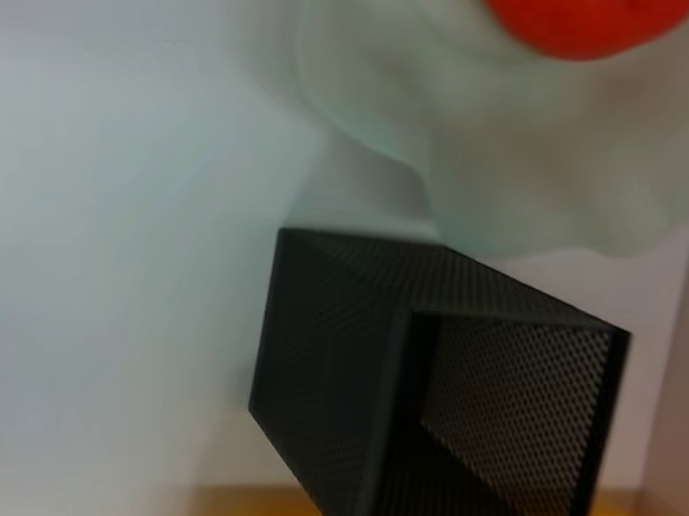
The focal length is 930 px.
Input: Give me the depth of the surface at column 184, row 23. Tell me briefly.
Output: It's 307 millimetres away.
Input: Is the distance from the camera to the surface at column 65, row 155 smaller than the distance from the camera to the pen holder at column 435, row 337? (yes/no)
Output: yes
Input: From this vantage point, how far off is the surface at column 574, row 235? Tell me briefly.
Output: About 321 millimetres.
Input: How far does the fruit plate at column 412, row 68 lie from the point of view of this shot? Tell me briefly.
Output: Looks like 334 millimetres.
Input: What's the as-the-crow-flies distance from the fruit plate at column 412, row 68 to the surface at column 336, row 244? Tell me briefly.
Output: I get 70 millimetres.
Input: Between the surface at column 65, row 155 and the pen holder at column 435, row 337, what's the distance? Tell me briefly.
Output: The distance is about 155 millimetres.
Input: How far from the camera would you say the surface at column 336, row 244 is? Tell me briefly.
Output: 319 millimetres from the camera.
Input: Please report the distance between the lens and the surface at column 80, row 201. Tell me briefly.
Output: Its depth is about 307 millimetres.
